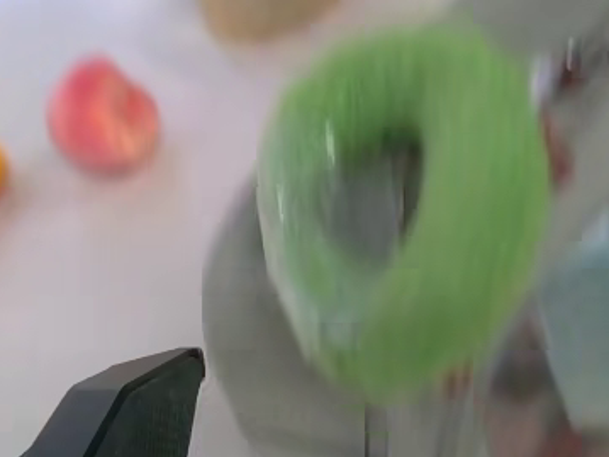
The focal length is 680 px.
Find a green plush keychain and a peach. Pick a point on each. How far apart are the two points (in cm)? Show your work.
Green plush keychain: pixel (385, 330), depth ≈ 10.0 cm
Peach: pixel (102, 118), depth ≈ 35.8 cm
Difference in the image plane ≈ 18.1 cm
Depth difference = 35.8 - 10.0 = 25.8 cm
Straight-line distance = √(difference in the image plane² + depth difference²) = √(18.1² + 25.8²) = 31.5 cm
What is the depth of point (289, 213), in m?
0.11
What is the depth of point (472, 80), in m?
0.11
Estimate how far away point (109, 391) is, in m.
0.08
